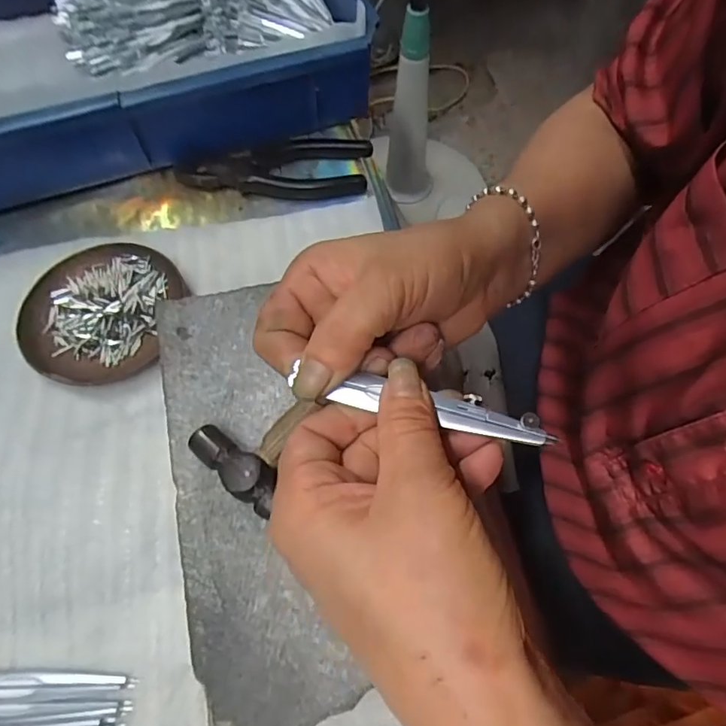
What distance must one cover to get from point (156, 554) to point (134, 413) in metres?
0.10

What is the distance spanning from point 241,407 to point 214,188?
24.1cm

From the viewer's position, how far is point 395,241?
21.8 centimetres

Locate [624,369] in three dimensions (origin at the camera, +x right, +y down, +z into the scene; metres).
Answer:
(0.136, 0.003, 0.254)

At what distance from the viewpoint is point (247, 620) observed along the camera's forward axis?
25.1cm

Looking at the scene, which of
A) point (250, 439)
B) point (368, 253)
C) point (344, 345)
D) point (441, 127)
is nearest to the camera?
point (344, 345)

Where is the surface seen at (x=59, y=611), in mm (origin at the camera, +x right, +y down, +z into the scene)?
(-179, 147, 305)

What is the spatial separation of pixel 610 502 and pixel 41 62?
0.66 metres

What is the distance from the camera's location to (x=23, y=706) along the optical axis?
286mm

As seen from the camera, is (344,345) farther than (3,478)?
No

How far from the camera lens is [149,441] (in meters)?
0.35

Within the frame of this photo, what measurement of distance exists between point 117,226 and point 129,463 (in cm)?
21.9

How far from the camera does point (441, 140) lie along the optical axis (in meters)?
1.25

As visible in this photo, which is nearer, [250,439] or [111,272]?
[250,439]

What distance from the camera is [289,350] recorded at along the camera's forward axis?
0.21 meters

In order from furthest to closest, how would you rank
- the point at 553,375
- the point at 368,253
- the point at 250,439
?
the point at 553,375, the point at 250,439, the point at 368,253

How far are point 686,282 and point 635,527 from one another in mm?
146

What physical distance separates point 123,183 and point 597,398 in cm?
42.4

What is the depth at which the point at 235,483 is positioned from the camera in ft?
0.85

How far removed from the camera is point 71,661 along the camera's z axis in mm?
295

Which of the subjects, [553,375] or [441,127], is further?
[441,127]

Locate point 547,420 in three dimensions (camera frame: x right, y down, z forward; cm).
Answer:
(15.3, 4.7, 40.6)

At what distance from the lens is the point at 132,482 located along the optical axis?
333 millimetres
